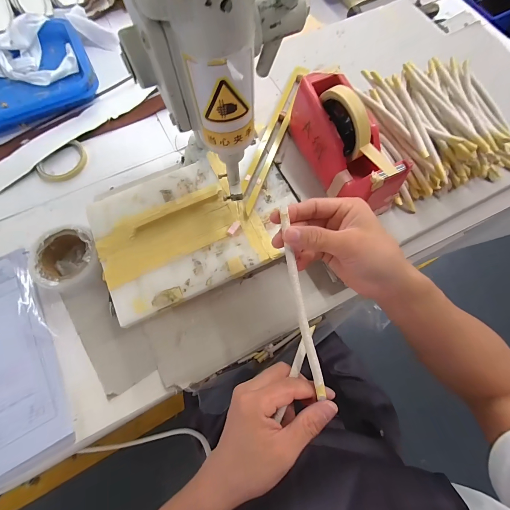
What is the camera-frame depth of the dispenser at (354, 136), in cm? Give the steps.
Edges: (298, 85), (390, 206)
Real size across the line of sight ~ 21.3 cm
Apparent size = sqrt((390 - 298)**2 + (206 - 85)**2) = 152 px
Focal length ~ 270 px
Distance = focal length * real size / apparent size = 270 * 21.3 / 152 = 37.8 cm
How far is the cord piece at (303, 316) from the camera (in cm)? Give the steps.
Edges: (281, 208), (320, 400)
Real size across the line of sight ~ 18.9 cm
Apparent size = sqrt((320 - 281)**2 + (400 - 208)**2) = 196 px
Distance = focal length * real size / apparent size = 270 * 18.9 / 196 = 26.0 cm
